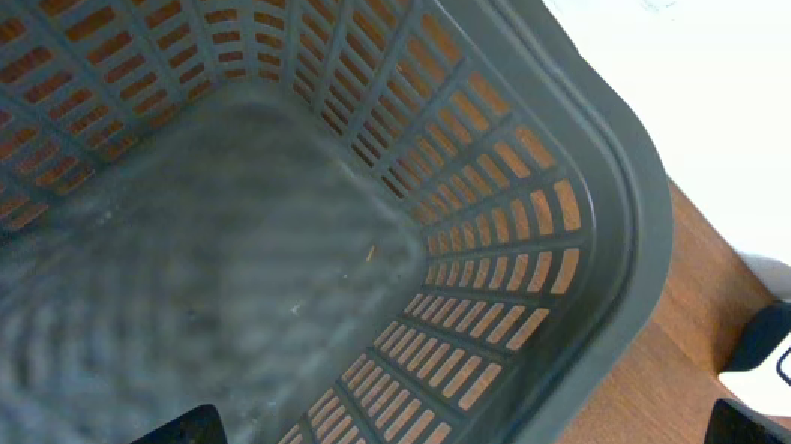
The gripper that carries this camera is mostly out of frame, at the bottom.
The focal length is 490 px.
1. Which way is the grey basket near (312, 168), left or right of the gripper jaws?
Left.
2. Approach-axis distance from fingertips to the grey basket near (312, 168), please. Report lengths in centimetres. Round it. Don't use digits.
Thirty-four centimetres.
